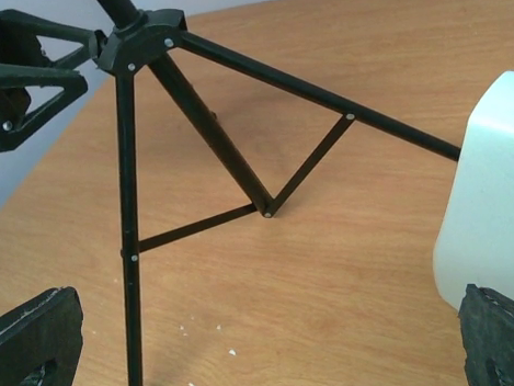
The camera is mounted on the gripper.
Which vertical direction in the frame gets the metronome at (511, 194) over to the tripod legs at (127, 260)?
(A) up (B) down
B
To get to the tripod legs at (127, 260), must the metronome at (511, 194) move right or left in the picture?
(A) right (B) left
B
Would carrying the metronome at (511, 194) to the tripod legs at (127, 260) move it farther from the camera or closer to the camera?
(A) farther (B) closer
A
